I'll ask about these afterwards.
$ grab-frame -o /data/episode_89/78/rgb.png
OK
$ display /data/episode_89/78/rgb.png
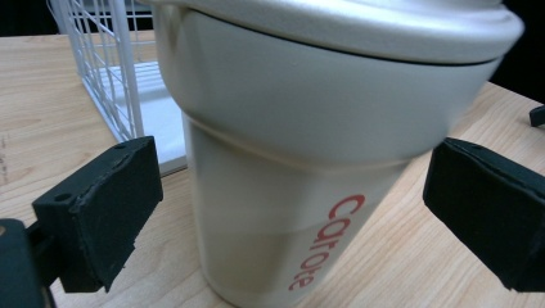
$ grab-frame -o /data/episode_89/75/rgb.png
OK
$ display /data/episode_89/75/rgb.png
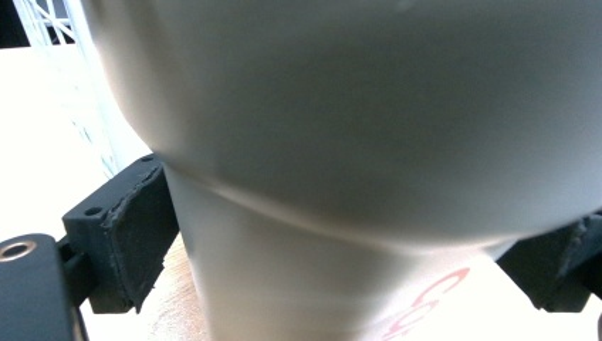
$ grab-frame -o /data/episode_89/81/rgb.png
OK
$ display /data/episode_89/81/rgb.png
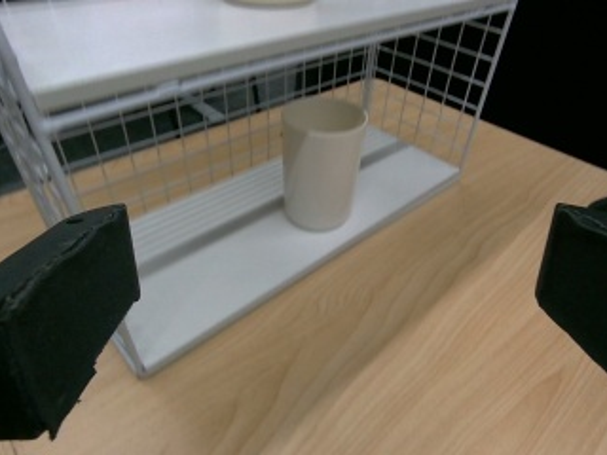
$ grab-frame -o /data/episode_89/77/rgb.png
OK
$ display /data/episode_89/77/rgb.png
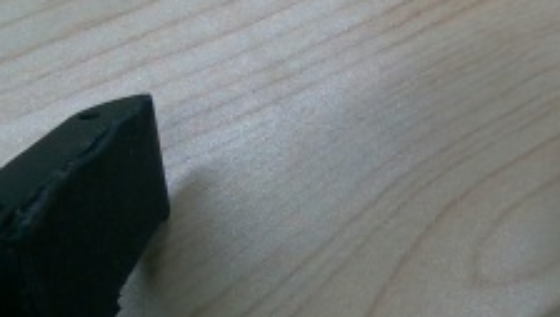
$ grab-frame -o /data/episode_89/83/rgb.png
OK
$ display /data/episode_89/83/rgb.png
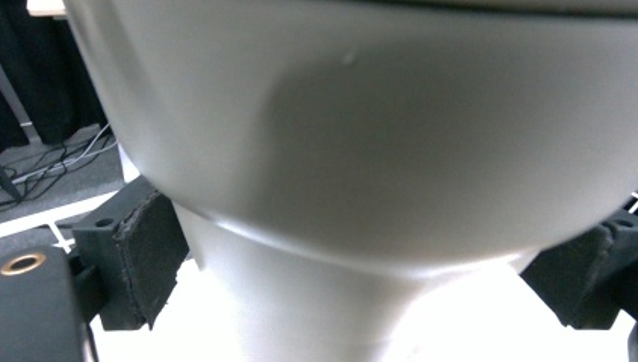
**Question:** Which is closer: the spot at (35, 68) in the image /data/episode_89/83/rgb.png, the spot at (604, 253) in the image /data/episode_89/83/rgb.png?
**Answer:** The spot at (604, 253) in the image /data/episode_89/83/rgb.png

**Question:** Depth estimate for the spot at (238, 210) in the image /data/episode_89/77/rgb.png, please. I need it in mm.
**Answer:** 103 mm

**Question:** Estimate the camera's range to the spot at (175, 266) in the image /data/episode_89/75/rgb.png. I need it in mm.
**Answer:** 137 mm

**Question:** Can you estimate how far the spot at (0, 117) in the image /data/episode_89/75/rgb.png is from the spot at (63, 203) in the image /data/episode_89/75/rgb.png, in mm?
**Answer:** 112 mm

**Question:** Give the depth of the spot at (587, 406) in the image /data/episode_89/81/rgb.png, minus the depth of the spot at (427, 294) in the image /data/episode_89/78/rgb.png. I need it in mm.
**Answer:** 119 mm

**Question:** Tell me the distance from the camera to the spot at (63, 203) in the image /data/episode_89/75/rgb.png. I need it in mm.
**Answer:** 165 mm

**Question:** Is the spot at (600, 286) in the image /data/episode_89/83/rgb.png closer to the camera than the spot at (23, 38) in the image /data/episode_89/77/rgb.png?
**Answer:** Yes

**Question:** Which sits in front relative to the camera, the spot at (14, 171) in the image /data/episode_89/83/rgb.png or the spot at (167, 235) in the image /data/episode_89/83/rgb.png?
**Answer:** The spot at (167, 235) in the image /data/episode_89/83/rgb.png

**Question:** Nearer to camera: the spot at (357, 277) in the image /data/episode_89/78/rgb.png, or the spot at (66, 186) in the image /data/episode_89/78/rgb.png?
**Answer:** The spot at (66, 186) in the image /data/episode_89/78/rgb.png

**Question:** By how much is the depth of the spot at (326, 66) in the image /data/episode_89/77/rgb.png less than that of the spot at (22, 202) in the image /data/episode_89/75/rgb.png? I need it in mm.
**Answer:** 52 mm

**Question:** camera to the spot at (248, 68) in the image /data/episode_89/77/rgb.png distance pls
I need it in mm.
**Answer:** 113 mm

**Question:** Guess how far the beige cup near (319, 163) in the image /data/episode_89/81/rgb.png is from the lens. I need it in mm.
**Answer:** 330 mm

